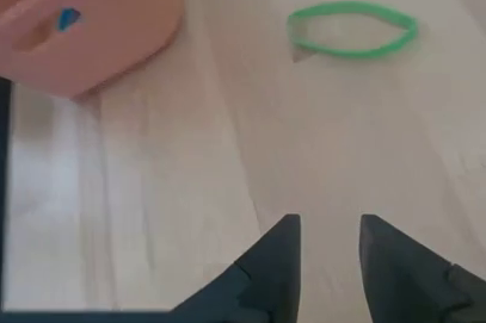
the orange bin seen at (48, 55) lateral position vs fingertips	left 16.2 centimetres
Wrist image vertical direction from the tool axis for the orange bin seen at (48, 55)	up
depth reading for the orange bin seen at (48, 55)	23.4 centimetres
